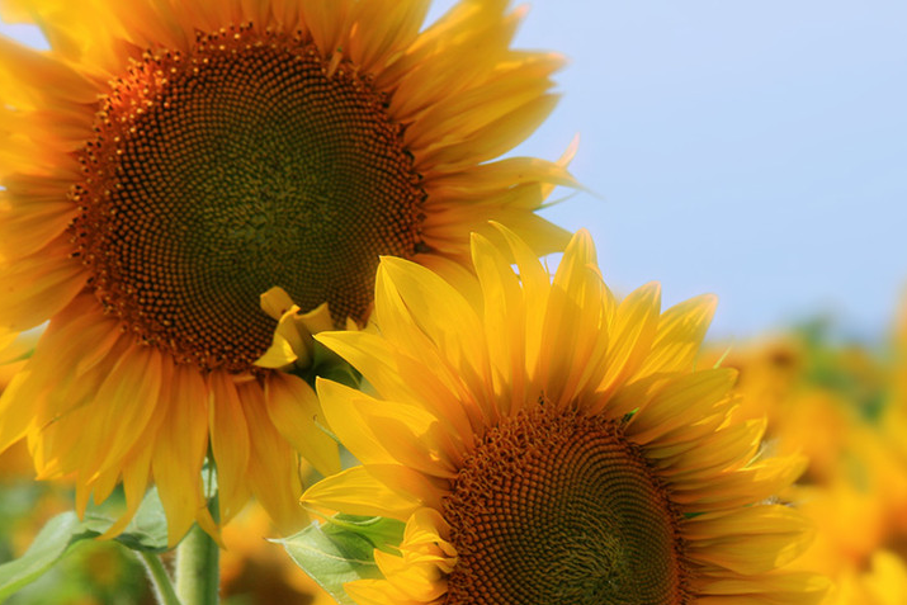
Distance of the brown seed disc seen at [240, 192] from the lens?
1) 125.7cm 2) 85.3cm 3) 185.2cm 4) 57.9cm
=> 4
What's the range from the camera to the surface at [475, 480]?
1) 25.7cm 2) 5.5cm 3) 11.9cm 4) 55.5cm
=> 4
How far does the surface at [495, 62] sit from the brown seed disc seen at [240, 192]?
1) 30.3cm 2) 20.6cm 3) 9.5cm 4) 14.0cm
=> 3
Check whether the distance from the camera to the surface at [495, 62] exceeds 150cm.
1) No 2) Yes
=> 1
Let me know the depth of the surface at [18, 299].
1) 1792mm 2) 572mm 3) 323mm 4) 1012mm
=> 2
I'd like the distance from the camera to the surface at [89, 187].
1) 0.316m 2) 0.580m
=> 2
